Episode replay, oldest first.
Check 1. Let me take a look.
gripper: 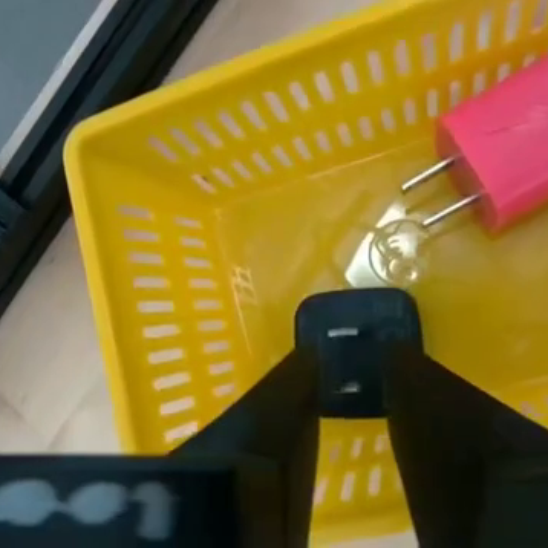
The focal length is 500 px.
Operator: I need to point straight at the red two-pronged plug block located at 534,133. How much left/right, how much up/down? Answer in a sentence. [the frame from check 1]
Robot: Lining the jaws up with the red two-pronged plug block located at 534,133 requires a translation of 4.5 cm to the right and 4.7 cm up.
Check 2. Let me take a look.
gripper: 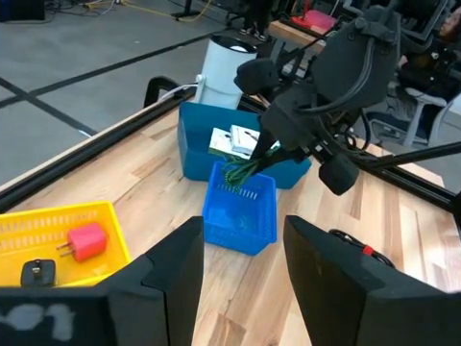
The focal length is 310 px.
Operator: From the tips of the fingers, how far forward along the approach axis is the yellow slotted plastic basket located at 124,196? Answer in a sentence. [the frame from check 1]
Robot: For the fingertips to be even with the yellow slotted plastic basket located at 124,196, the arm must advance 4.0 cm.
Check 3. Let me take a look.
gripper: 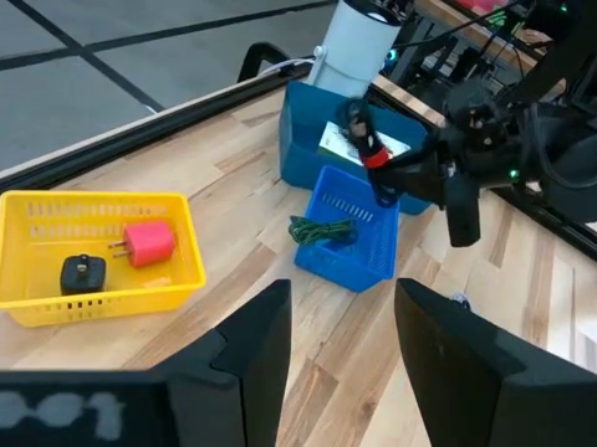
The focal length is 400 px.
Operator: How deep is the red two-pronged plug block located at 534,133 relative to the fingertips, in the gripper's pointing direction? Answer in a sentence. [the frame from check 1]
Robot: Ignoring sideways offset, the red two-pronged plug block located at 534,133 is ahead of the fingertips along the gripper's pointing direction by 3.0 cm.
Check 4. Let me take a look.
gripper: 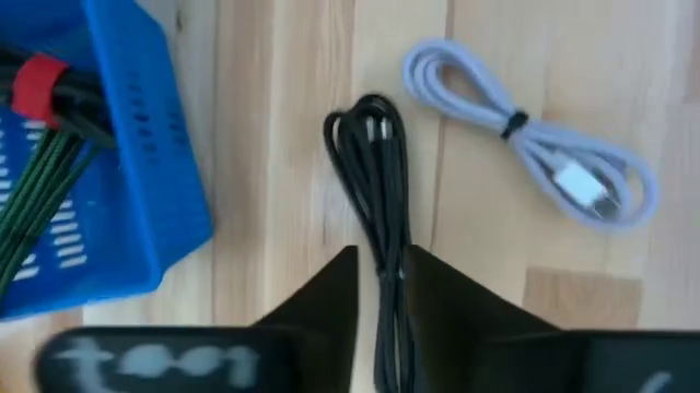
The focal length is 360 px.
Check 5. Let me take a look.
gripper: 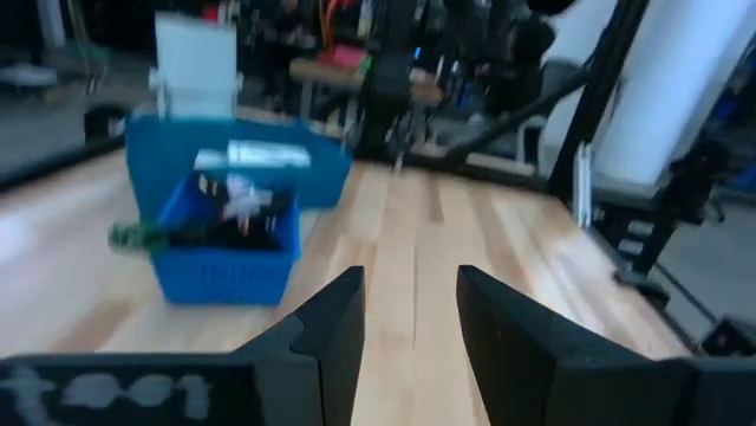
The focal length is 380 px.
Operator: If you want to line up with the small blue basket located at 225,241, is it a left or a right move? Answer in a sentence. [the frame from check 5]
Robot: To reach the small blue basket located at 225,241, the hand has to go left.
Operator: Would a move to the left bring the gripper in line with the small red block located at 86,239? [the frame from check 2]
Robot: yes
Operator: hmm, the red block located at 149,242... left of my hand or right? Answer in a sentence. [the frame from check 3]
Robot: To reach the red block located at 149,242, the hand has to go left.
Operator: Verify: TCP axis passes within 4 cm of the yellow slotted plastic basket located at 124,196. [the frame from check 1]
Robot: no
